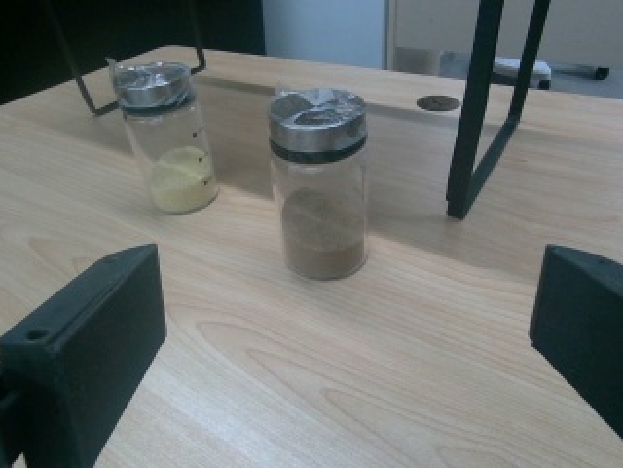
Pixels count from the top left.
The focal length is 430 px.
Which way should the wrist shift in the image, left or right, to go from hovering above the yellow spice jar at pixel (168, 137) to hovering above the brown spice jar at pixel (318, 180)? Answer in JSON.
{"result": "right"}
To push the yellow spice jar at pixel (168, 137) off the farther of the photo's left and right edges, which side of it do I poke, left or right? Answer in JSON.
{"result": "left"}
